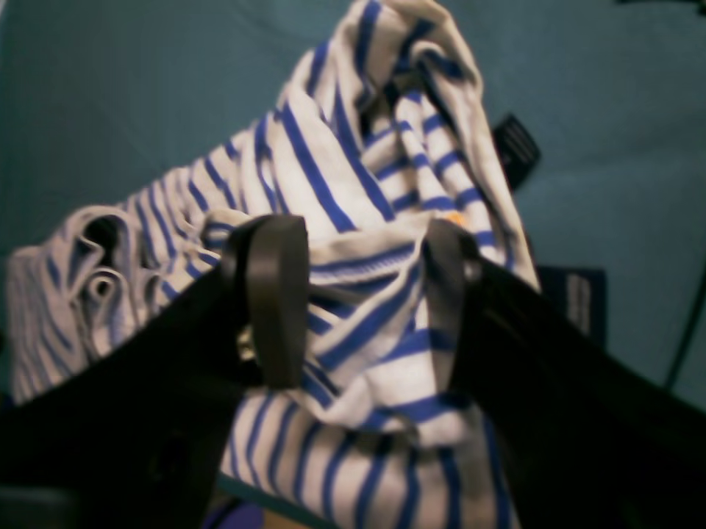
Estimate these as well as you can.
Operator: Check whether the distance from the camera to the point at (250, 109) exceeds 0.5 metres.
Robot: no
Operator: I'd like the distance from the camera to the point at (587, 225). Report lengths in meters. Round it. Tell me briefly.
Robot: I'd say 0.13 metres.
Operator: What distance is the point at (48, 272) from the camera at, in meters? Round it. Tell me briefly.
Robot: Maybe 0.29 metres.
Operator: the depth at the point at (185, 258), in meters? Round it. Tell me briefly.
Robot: Estimated at 0.23 metres.
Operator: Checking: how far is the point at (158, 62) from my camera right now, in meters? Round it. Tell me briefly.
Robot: Close to 0.30 metres.
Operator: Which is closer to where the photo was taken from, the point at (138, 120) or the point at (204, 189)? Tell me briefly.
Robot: the point at (204, 189)
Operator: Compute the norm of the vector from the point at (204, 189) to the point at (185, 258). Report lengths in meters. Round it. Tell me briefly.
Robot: My estimate is 0.04 metres.
